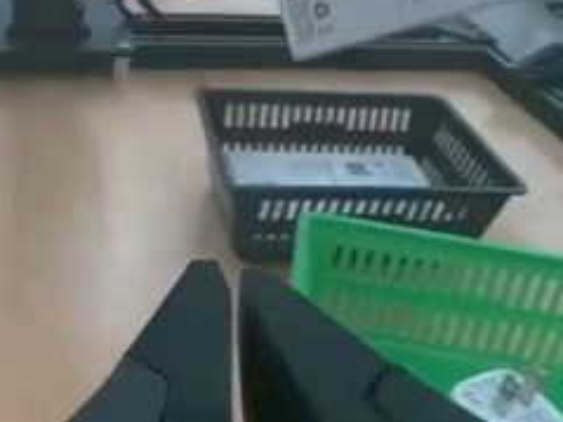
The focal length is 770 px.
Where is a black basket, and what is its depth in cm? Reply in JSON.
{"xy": [257, 121], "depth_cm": 44.7}
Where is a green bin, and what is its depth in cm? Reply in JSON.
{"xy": [477, 312], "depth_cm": 33.9}
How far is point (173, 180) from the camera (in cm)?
46.2
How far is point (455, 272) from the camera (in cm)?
33.3
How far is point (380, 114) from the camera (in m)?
0.458
